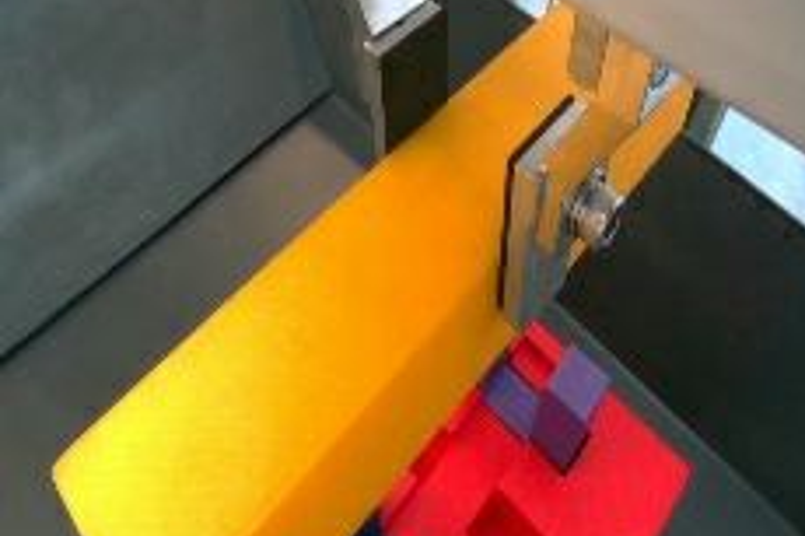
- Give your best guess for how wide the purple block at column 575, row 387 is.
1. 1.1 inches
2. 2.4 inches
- 1. 1.1 inches
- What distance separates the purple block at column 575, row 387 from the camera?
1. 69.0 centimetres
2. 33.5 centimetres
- 2. 33.5 centimetres
